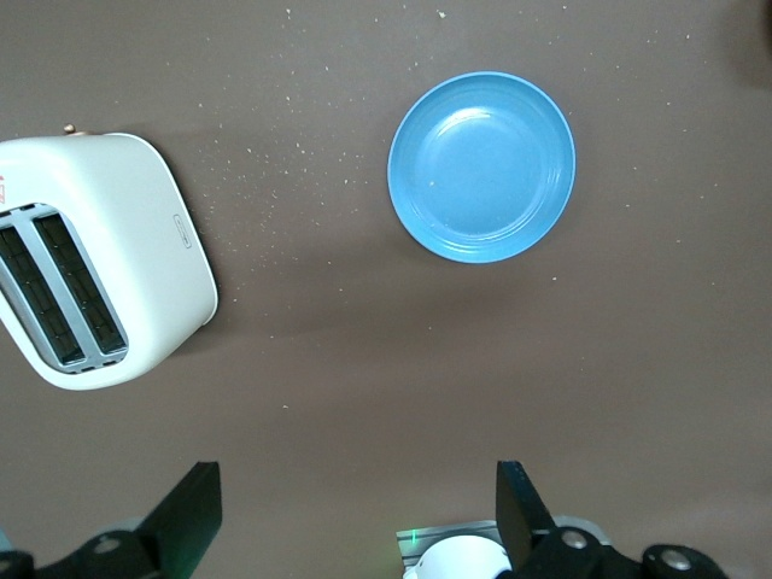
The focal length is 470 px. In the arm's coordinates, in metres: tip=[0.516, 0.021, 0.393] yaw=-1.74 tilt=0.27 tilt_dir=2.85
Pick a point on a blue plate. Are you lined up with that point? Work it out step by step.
Blue plate: pixel (484, 156)
Spot straight below the gripper: (391, 227)
Error right in the image ~ 0.103 m
Error up in the image ~ 0.076 m
Image right, in the arm's axes = (cos(yaw), sin(yaw)) = (cos(-1.74), sin(-1.74)) = (-0.168, -0.986)
Image up, in the arm's axes = (-sin(yaw), cos(yaw)) = (0.986, -0.168)
Move = error right * image right + error up * image up = 0.103 * (-0.168, -0.986) + 0.076 * (0.986, -0.168) = (0.058, -0.114) m
New position = tip + move = (0.516, 0.021) + (0.058, -0.114) = (0.574, -0.093) m
Distance to move = sqrt(0.058**2 + (-0.114)**2) = 0.128 m
Lined up (within 0.02 m)? 0.128 >= 0.02, so no
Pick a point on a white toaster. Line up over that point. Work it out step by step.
White toaster: pixel (109, 286)
Spot straight below the gripper: (391, 227)
Error right in the image ~ -0.235 m
Error up in the image ~ -0.010 m
Image right, in the arm's axes = (cos(yaw), sin(yaw)) = (cos(-1.74), sin(-1.74)) = (-0.168, -0.986)
Image up, in the arm's axes = (-sin(yaw), cos(yaw)) = (0.986, -0.168)
Move = error right * image right + error up * image up = -0.235 * (-0.168, -0.986) + (-0.010) * (0.986, -0.168) = (0.030, 0.233) m
New position = tip + move = (0.516, 0.021) + (0.030, 0.233) = (0.546, 0.254) m
Distance to move = sqrt(0.030**2 + 0.233**2) = 0.235 m
Lined up already (within 0.02 m)? 0.235 >= 0.02, so no
